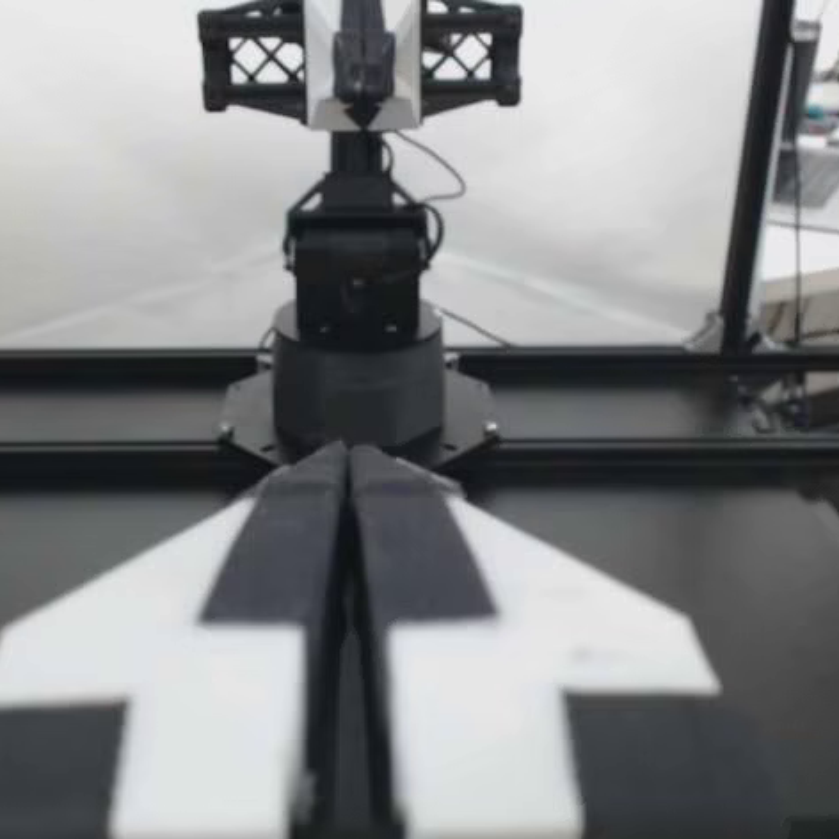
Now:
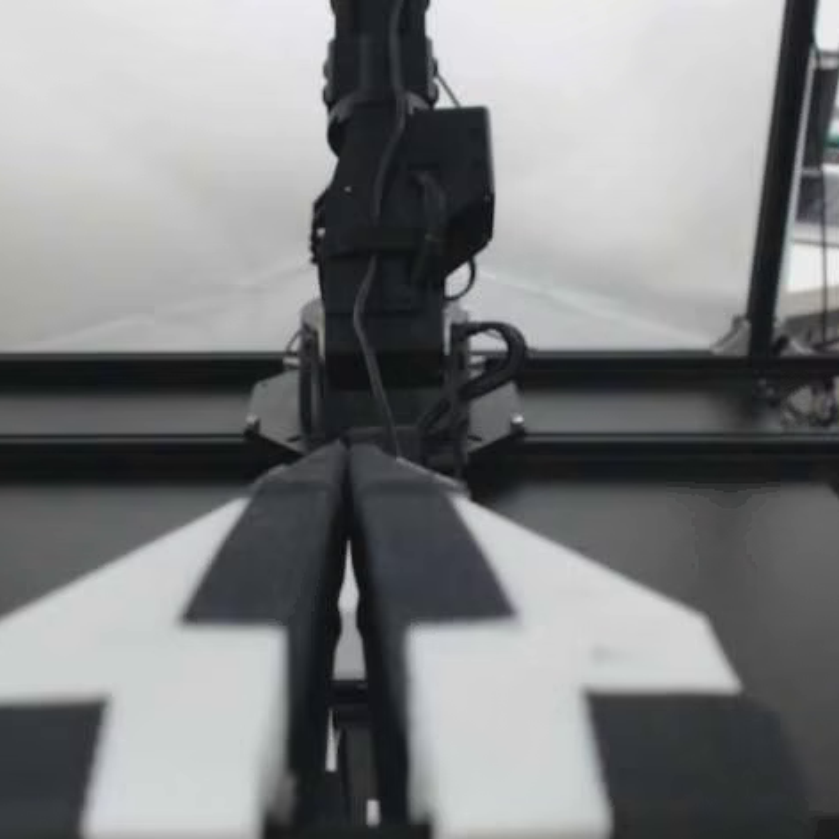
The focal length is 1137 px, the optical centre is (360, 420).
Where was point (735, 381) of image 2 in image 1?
[707, 377]
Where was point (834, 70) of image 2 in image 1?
[812, 41]
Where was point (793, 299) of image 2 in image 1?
[767, 286]
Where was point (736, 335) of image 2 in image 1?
[710, 331]
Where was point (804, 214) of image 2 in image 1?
[779, 194]
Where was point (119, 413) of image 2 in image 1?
[92, 414]
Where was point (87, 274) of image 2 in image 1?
[58, 267]
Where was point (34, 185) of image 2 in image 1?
[2, 178]
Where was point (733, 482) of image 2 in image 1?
[705, 489]
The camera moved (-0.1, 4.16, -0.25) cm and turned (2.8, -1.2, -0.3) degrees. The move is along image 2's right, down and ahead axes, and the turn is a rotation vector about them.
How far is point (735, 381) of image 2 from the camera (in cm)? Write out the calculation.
Match in image 1: (707, 377)
Lens distortion: small
Without the rotation = (707, 377) rotated by (-2.8, 1.2, 0.3) degrees = (733, 434)
Shift in y = 434 − 381 = 53 px
Pixels from centre = 434 − 420 = 14 px
Depth = (focal length × move down − pixels from centre × move ahead) / shift = (1137 × 4.16 − 14 × (-0.25)) / 53 = (4729.92 − (-3.5)) / 53 = 4733.42 / 53 = 89.3 cm
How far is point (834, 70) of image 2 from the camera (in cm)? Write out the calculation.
Match in image 1: (812, 41)
Lens distortion: small
Without the rotation = (812, 41) rotated by (-2.8, 1.2, 0.3) degrees = (835, 101)
Shift in y = 101 − 70 = 31 px
Pixels from centre = 101 − 420 = -319 px
Depth = (focal length × move down − pixels from centre × move ahead) / shift = (1137 × 4.16 − (-319) × (-0.25)) / 31 = (4729.92 − 79.75) / 31 = 4650.17 / 31 = 150.0 cm
